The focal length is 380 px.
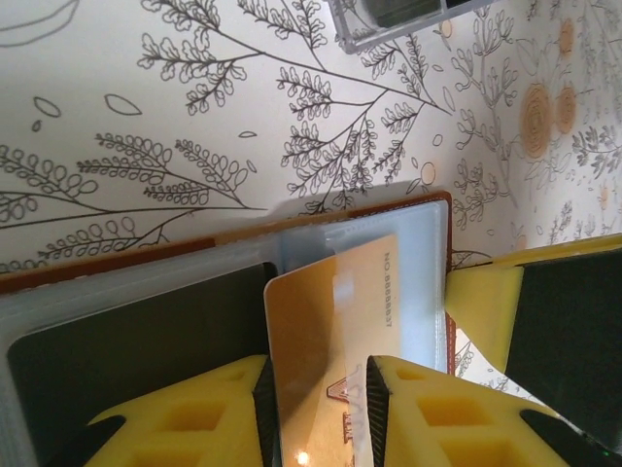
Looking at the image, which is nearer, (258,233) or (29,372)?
(29,372)

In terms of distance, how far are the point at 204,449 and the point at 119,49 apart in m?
0.076

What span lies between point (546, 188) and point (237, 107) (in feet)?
0.643

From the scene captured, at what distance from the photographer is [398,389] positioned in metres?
0.071

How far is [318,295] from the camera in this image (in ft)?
0.311

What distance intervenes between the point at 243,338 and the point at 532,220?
0.602ft

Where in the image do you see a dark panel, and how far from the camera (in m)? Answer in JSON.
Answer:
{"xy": [126, 331], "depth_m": 0.078}

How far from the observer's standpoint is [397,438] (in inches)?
2.45

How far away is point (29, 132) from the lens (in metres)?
0.069

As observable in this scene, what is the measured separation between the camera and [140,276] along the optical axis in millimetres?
82

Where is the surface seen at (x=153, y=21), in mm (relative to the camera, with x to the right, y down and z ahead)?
(-34, -45, 80)

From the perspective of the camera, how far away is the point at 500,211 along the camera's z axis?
0.185 meters

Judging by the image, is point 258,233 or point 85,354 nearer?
point 85,354

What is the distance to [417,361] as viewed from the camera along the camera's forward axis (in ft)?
0.471

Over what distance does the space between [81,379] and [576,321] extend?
12.7 centimetres

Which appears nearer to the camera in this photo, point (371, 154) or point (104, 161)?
point (104, 161)

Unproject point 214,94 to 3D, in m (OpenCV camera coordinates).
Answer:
(-0.024, -0.033, 0.090)

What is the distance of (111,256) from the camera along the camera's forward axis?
0.263ft
